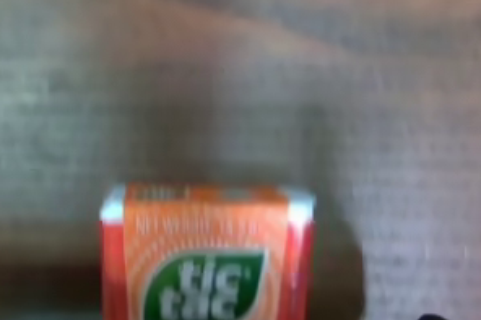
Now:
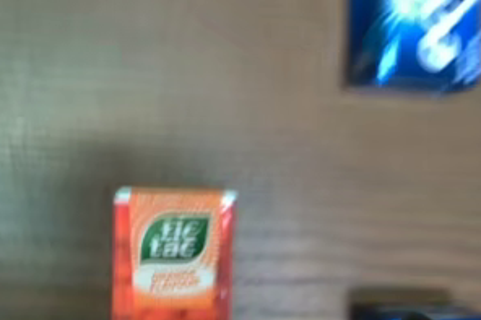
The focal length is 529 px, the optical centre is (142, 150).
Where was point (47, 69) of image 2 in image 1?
out of view
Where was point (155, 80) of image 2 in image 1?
out of view
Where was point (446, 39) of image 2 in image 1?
out of view
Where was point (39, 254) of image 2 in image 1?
out of view
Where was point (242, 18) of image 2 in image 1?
out of view
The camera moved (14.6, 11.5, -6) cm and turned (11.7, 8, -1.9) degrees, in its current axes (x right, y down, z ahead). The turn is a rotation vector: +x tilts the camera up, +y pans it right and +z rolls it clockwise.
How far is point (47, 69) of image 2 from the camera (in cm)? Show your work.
In image 1: out of view, so can't triangulate
Estimated depth: about 17.7 cm
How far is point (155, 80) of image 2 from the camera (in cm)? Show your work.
In image 1: out of view, so can't triangulate
Estimated depth: about 18.2 cm
